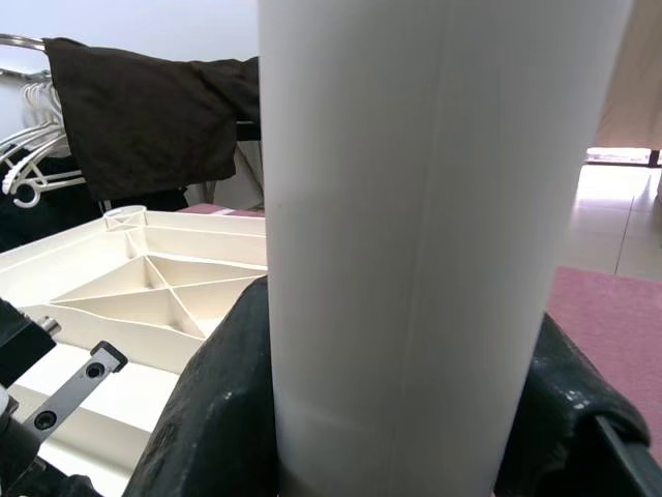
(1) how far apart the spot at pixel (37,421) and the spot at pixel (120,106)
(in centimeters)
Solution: ~78.2 centimetres
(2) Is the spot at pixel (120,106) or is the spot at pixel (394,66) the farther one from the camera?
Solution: The spot at pixel (120,106)
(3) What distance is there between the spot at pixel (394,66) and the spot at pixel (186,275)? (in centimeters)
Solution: ~40.7 centimetres
